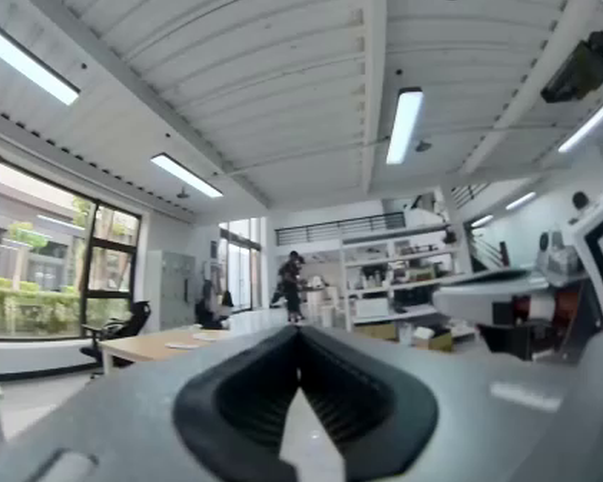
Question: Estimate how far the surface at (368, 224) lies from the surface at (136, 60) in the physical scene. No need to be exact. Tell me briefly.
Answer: About 15 ft, straight-line.

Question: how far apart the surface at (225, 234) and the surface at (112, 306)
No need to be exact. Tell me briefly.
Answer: Best guess: 8 ft.

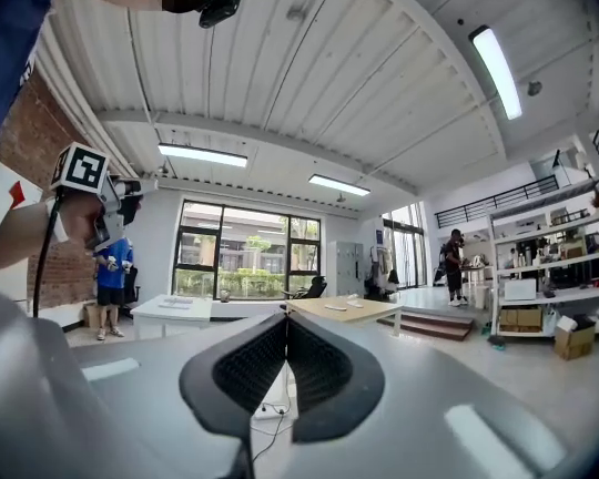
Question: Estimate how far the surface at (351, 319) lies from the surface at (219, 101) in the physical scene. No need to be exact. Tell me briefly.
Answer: About 8 ft, straight-line.

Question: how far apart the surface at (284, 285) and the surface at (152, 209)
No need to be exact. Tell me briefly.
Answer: Best guess: 10 ft.

